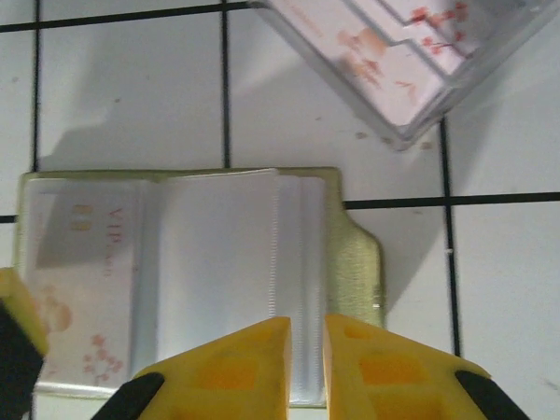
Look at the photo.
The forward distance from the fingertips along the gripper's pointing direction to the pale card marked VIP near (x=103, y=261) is three inches.
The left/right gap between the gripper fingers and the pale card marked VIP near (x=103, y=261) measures four inches to the left.
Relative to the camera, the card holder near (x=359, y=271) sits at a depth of six inches.
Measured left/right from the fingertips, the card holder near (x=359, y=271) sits one inch to the right.
